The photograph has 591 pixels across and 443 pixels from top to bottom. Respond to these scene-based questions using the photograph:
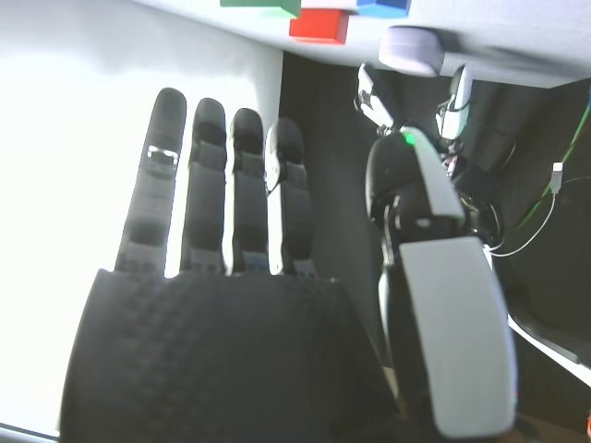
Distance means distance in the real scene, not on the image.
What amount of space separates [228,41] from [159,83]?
6.40 inches

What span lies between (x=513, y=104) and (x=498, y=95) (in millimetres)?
51

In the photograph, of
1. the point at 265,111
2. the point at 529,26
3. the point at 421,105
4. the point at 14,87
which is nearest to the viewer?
the point at 529,26

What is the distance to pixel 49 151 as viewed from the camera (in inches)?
17.95

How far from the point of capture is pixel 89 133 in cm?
48.2

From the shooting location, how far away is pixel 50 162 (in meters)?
0.461

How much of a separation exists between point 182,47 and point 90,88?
167 millimetres

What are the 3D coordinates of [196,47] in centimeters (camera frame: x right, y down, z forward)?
(-19.5, -35.2, 54.2)

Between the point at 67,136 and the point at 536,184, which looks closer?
the point at 67,136

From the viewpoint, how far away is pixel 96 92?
471 mm

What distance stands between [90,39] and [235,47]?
24.9 centimetres

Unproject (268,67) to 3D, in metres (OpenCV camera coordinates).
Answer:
(-0.080, -0.383, 0.664)

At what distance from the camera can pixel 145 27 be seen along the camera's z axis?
1.580 feet

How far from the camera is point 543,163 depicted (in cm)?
87.1

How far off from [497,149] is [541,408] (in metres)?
0.945

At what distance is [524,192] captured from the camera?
2.998 feet

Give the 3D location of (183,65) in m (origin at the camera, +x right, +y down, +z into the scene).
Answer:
(-0.216, -0.316, 0.537)

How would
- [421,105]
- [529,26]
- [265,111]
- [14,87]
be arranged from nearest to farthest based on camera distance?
[529,26], [14,87], [265,111], [421,105]

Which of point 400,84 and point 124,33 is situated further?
point 400,84

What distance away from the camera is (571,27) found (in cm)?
26.9

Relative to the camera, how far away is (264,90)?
2.195 feet

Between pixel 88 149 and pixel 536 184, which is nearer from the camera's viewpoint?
pixel 88 149

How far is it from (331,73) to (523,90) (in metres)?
0.556
